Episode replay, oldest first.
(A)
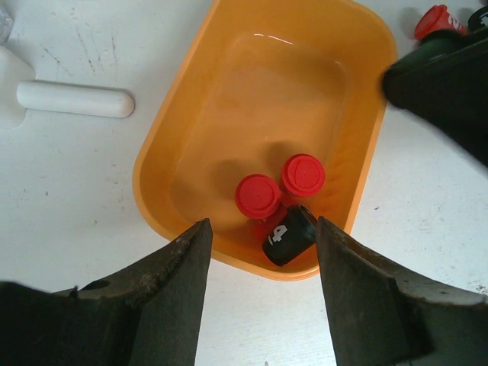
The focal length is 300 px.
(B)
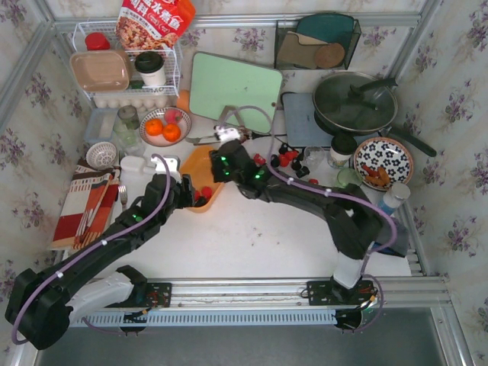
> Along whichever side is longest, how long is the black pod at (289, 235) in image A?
4.7 centimetres
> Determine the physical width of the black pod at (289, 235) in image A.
2.7 centimetres
